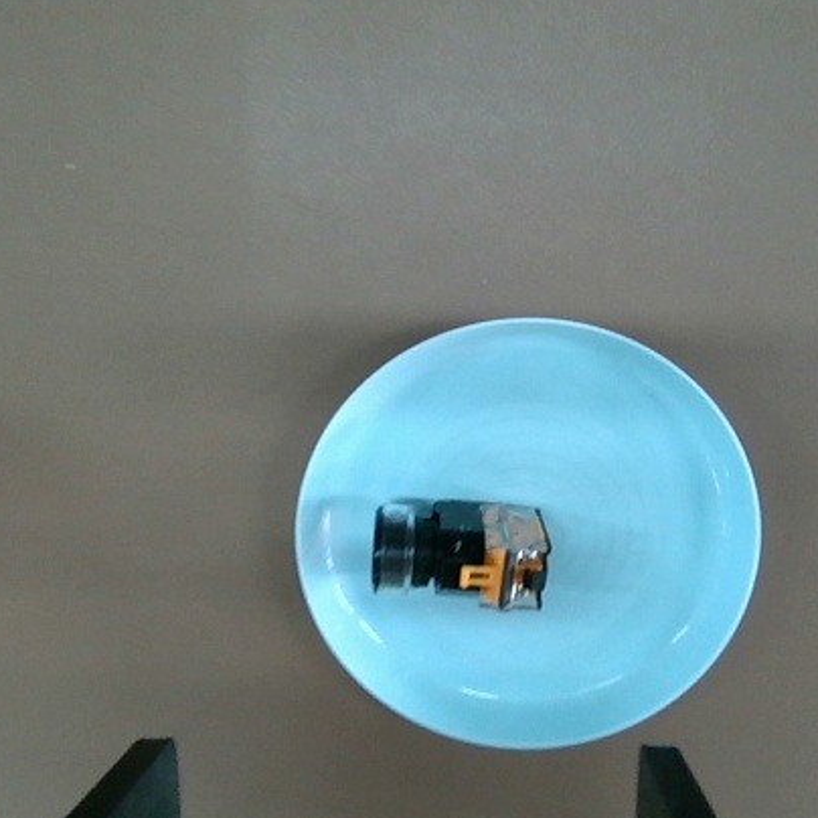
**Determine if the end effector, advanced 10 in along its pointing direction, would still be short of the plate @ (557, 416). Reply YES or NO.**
NO

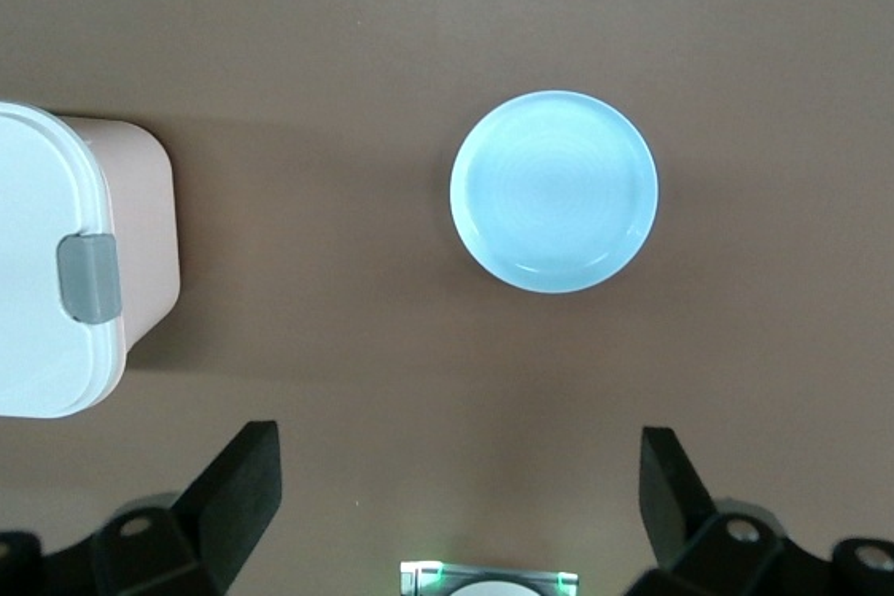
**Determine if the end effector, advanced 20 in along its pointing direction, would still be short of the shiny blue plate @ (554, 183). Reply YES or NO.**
NO

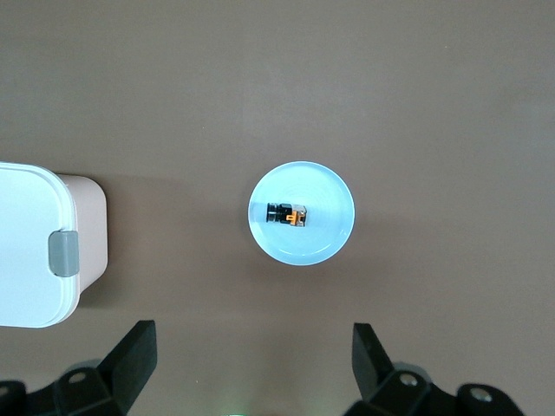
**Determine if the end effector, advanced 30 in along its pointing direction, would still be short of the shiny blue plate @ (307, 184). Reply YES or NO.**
NO

